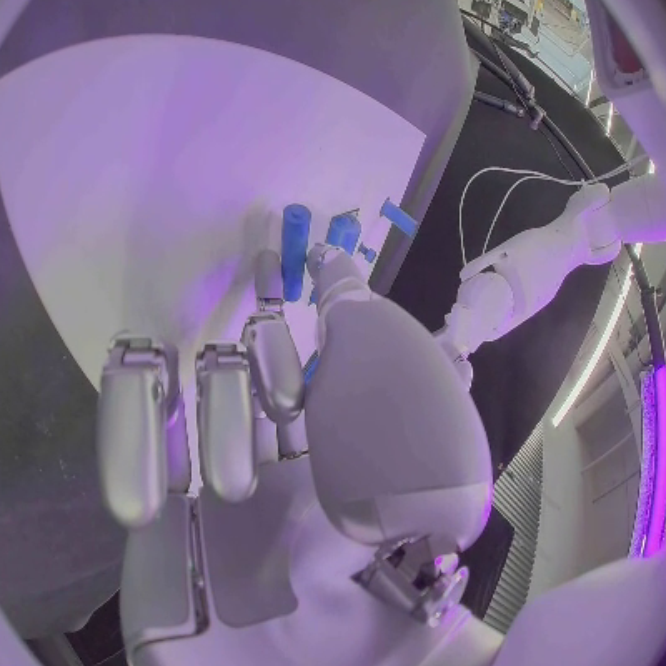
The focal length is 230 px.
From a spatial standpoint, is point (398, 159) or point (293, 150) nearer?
point (293, 150)

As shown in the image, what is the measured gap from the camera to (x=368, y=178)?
193 mm

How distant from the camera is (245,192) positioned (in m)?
0.094

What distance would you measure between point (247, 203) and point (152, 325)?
0.067 m

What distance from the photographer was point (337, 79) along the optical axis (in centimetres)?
9.6

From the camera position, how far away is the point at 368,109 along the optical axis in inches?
5.27

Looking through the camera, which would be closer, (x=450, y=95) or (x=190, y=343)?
(x=190, y=343)

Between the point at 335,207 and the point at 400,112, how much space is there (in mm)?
110

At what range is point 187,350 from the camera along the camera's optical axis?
114 mm

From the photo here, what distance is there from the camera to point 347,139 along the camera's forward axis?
0.441 feet

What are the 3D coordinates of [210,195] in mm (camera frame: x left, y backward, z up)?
(51, -79, 47)

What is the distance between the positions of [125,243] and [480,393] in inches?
46.81

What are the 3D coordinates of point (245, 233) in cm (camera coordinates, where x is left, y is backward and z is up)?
(4.6, -10.9, 4.2)

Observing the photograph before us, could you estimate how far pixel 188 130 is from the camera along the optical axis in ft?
0.185

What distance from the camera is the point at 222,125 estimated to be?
0.066 meters

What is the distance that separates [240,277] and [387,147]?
17.4cm

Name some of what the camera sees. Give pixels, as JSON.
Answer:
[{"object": "peg", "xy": [295, 240]}]

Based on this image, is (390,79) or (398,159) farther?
(398,159)
